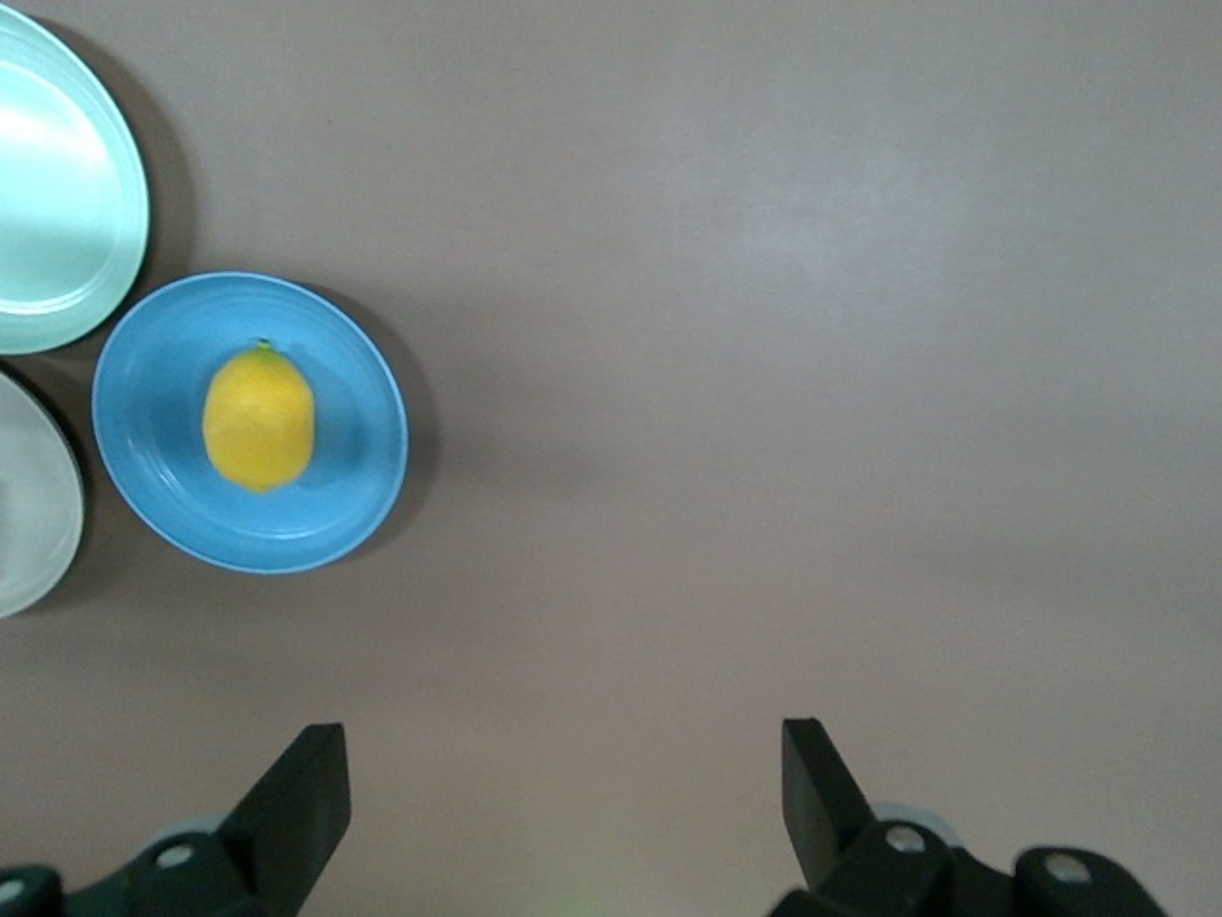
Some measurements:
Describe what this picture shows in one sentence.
A yellow lemon sits on a blue dish beside two partly visible dishes, one pale green and one whitish, on a plain grey-brown surface, with two black gripper fingers at the bottom.
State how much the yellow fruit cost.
Can't tell from the photo
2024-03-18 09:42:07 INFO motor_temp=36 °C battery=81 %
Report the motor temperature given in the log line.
36 °C
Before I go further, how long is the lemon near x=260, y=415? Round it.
Around 0.09 m
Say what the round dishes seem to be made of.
Apparently smooth plastic or glazed ceramic
